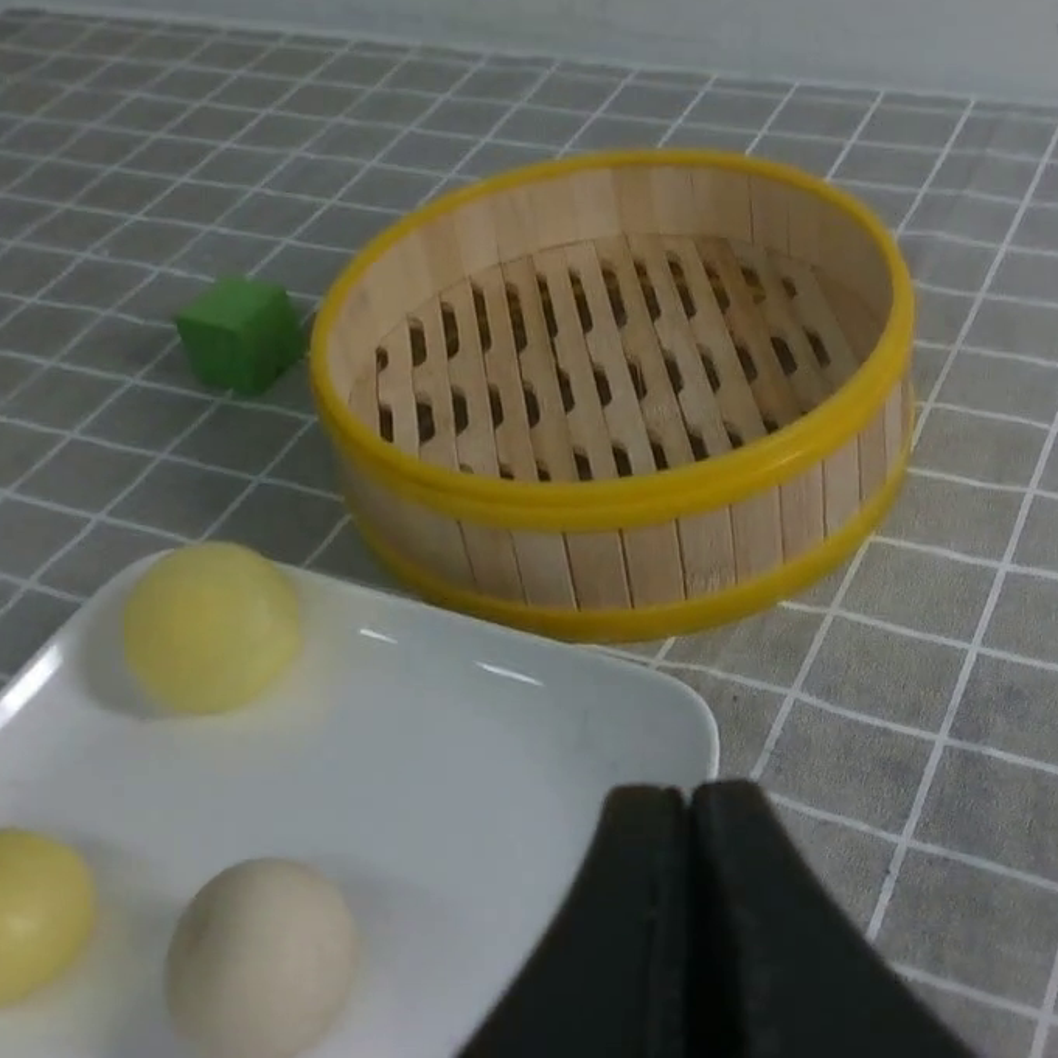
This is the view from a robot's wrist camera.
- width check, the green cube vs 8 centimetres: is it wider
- No.
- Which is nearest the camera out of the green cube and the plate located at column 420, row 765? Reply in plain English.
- Pretty sure it's the plate.
